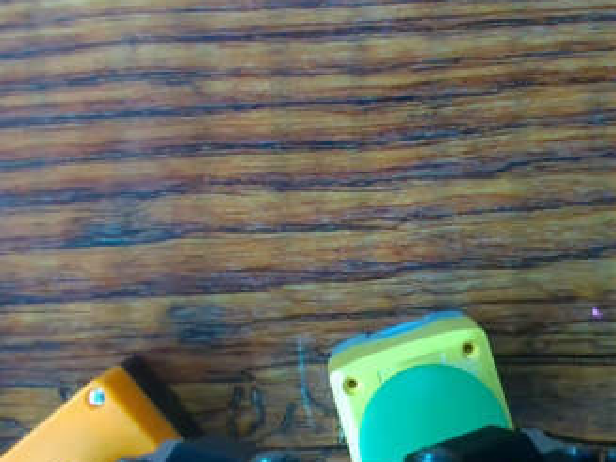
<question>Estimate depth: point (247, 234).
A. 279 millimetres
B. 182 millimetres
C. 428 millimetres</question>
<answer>C</answer>
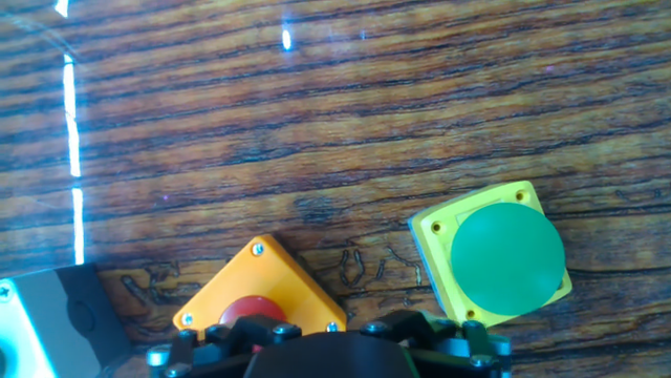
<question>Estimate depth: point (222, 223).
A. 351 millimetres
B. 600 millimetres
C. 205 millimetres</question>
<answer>A</answer>
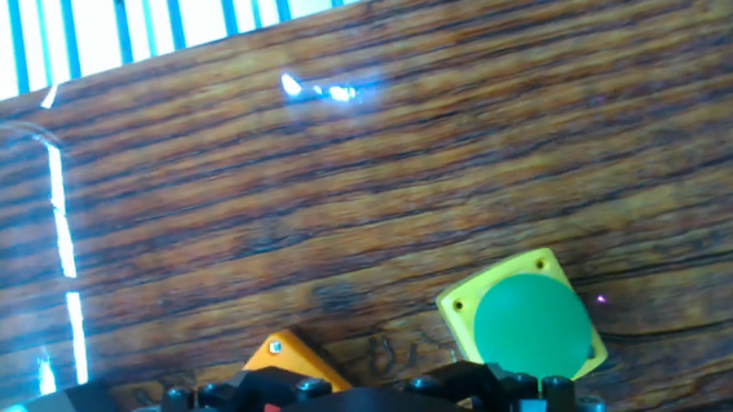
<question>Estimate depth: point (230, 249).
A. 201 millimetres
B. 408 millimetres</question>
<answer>B</answer>
